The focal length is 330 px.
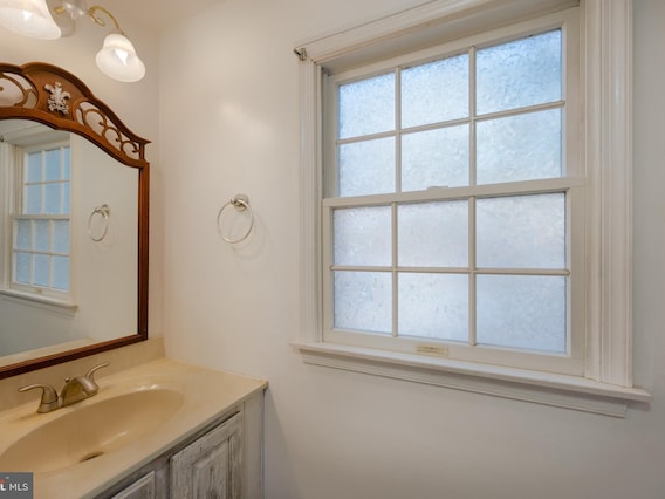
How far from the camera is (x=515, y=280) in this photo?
109cm

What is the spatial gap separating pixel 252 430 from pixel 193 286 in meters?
0.70

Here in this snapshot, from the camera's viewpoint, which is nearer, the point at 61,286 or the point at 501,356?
the point at 501,356

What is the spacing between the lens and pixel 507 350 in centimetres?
107

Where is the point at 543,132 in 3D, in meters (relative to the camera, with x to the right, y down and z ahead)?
(0.68, -0.38, 1.06)

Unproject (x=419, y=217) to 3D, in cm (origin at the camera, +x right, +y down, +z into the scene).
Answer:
(32, -12, 121)

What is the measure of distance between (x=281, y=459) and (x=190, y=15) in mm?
2070

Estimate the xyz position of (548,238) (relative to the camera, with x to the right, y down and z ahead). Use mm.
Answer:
(687, -36, 1049)

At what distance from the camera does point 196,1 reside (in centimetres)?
147

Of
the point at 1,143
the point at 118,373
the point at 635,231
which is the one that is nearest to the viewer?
the point at 635,231

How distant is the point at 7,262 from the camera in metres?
1.13

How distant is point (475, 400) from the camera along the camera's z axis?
1.08 meters

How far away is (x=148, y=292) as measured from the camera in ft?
5.15

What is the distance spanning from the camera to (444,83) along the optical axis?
119 centimetres

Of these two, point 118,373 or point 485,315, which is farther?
point 118,373

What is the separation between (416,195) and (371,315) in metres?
0.49

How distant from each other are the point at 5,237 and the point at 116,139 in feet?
1.91

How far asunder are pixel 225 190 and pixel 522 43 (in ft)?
4.11

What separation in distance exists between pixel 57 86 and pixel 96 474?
1.34 meters

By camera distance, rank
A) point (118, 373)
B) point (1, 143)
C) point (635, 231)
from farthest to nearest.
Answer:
1. point (118, 373)
2. point (1, 143)
3. point (635, 231)

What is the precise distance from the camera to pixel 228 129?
1.46 m

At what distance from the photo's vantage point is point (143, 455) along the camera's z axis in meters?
0.90
